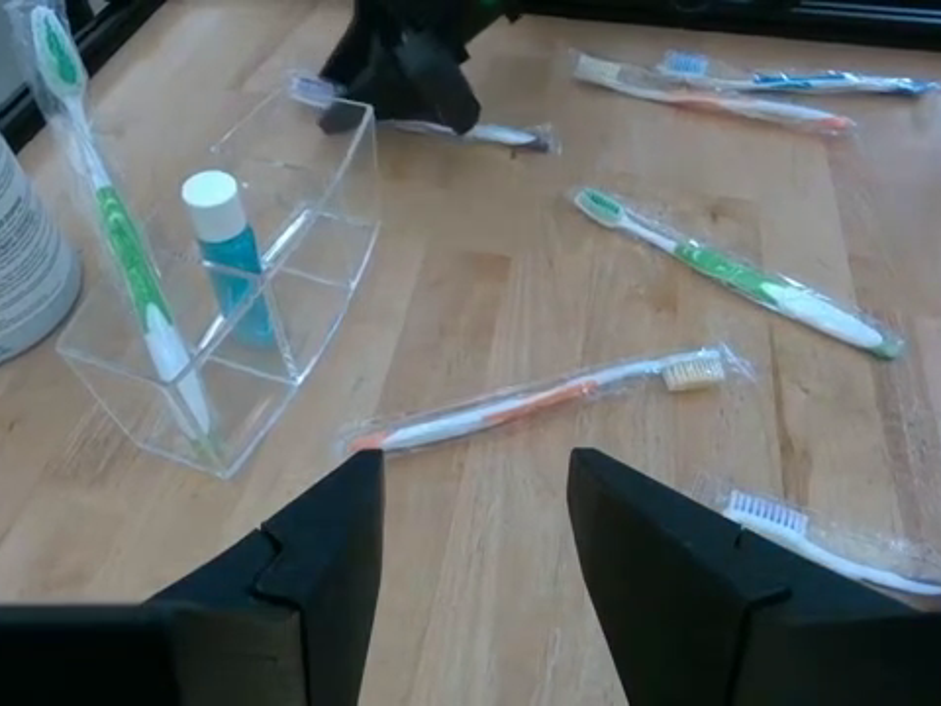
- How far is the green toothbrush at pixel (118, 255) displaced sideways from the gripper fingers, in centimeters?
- Maybe 13.1 centimeters to the left.
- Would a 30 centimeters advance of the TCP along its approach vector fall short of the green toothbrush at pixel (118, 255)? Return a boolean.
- false
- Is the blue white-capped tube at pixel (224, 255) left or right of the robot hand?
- Easy: left.
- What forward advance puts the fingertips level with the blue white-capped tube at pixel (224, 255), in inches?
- 6.8 inches forward.
